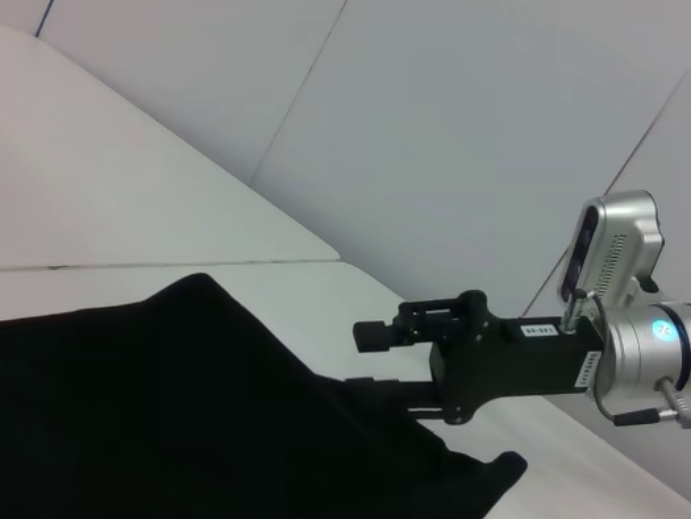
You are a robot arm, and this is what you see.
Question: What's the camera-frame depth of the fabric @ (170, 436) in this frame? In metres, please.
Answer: 0.404 metres

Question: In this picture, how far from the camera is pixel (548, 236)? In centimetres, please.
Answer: 87.3 centimetres

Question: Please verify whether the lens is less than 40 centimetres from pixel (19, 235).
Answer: no

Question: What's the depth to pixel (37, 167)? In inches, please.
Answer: 25.9 inches

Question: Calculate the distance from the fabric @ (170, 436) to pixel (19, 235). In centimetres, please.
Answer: 20.8 centimetres

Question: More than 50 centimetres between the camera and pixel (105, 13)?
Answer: yes

